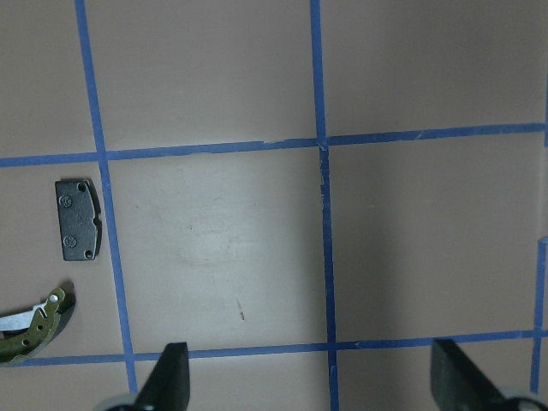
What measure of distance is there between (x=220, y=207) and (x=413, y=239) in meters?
0.218

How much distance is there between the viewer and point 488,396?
109 mm

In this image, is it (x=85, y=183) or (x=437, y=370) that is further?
(x=85, y=183)

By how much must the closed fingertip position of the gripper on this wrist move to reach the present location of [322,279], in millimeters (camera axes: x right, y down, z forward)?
(40, 25, 293)

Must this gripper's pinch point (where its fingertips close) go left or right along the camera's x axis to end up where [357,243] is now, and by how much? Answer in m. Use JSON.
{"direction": "right", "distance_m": 0.079}

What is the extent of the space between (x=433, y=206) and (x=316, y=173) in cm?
13.5

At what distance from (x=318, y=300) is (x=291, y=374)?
99mm

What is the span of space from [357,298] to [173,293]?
8.35 inches

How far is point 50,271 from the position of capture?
454mm

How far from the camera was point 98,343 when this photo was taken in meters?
0.470

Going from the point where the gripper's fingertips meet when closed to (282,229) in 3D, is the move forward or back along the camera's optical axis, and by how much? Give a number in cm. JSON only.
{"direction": "forward", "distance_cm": 28.3}

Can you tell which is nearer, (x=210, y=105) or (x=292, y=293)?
(x=210, y=105)

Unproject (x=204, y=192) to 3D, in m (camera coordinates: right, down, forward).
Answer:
(-0.079, -0.016, 0.437)

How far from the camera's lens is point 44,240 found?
1.470ft

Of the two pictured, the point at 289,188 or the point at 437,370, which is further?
the point at 289,188

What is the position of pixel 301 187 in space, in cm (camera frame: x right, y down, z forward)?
(2.8, -2.1, 43.5)

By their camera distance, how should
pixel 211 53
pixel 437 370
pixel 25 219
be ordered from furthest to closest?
1. pixel 25 219
2. pixel 211 53
3. pixel 437 370

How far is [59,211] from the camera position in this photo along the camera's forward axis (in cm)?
43.3

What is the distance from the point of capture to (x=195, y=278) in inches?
17.90

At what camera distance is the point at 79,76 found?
0.417 m

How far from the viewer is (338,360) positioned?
1.544ft

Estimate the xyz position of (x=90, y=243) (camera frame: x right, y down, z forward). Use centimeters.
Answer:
(-20.6, 4.0, 43.9)

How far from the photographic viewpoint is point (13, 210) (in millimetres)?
443

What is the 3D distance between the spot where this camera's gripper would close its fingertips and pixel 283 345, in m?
0.326

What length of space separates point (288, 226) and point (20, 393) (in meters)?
0.389

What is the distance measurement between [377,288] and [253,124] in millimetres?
230

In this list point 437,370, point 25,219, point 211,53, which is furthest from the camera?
point 25,219
